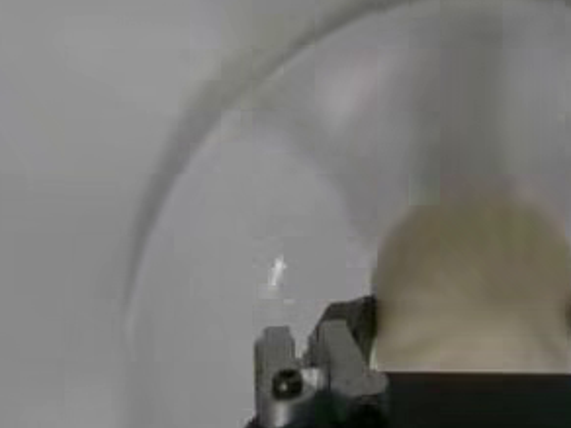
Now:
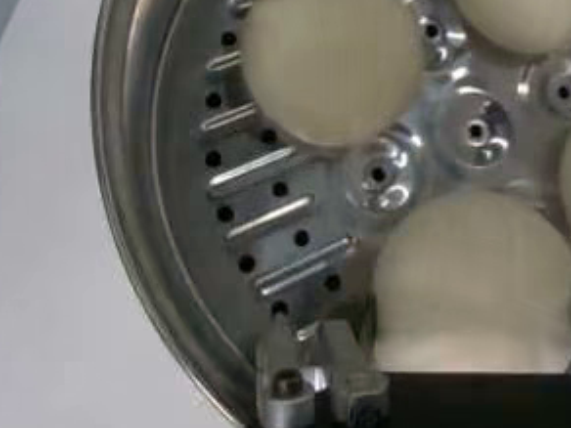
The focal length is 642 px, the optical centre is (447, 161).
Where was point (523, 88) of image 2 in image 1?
out of view
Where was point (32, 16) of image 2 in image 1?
out of view
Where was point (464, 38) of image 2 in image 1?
out of view
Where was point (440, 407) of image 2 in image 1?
on the gripper
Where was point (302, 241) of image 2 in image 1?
out of view
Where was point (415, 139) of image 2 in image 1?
out of view
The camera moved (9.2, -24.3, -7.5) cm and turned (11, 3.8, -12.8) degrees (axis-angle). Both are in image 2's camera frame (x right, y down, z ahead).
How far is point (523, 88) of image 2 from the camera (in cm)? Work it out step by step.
In image 1: out of view, so can't triangulate
Depth ≈ 31.1 cm
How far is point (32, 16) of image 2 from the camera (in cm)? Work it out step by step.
In image 1: out of view, so can't triangulate
Depth ≈ 40.1 cm
